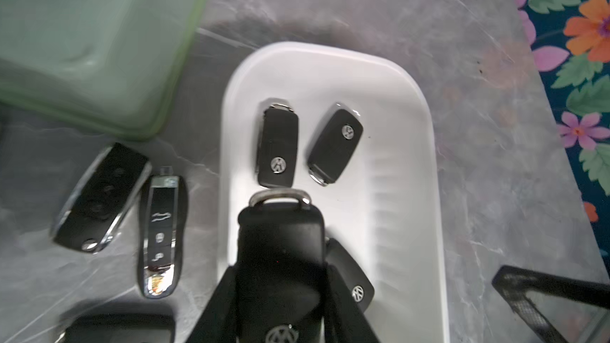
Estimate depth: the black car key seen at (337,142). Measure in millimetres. 213 mm
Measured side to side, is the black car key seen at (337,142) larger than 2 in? no
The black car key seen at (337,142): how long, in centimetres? 6.7 cm
